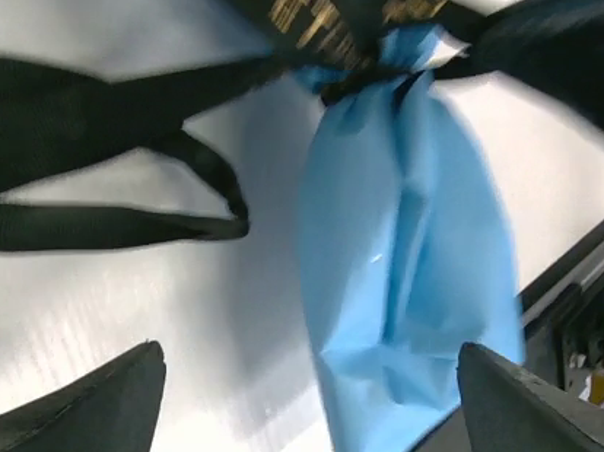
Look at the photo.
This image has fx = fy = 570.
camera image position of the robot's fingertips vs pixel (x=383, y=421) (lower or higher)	higher
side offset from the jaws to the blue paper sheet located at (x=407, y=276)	3.3 centimetres to the right
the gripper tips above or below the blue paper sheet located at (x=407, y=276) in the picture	below
